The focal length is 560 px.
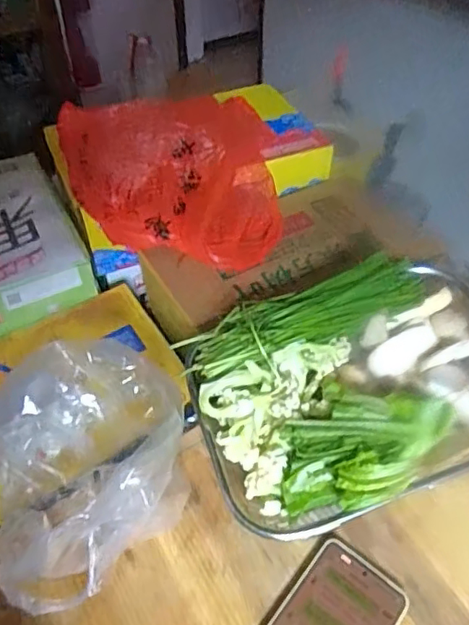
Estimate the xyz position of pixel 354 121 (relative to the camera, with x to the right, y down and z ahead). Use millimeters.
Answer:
(416, -664, 1901)

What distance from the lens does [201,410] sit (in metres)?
0.49

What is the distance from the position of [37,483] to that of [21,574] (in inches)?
3.93

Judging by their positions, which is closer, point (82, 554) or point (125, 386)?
point (82, 554)

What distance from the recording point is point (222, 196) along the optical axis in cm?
66.2

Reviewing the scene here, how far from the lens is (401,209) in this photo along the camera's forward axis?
186.2 centimetres

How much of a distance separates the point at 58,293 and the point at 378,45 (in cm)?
145.3

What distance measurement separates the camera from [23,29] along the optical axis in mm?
1995

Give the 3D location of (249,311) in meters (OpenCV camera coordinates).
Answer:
(0.015, -0.002, 0.542)

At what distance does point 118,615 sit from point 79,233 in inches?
16.55

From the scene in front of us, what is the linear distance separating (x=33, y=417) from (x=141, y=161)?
33.2cm

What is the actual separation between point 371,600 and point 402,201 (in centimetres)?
160.1

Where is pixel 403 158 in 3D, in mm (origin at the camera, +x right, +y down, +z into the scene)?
(549, -499, 1775)

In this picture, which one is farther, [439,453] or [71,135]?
[71,135]

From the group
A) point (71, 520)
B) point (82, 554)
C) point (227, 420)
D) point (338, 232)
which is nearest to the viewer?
point (71, 520)

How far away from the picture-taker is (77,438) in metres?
0.54

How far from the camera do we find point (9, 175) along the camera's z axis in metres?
0.76

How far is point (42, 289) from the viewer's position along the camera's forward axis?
65.8 cm

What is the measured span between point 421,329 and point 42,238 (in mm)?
446

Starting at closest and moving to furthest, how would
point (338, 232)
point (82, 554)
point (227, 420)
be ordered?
point (82, 554) → point (227, 420) → point (338, 232)

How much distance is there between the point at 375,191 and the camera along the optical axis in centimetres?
188.2

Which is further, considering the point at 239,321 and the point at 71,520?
the point at 239,321

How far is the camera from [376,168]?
184.0cm
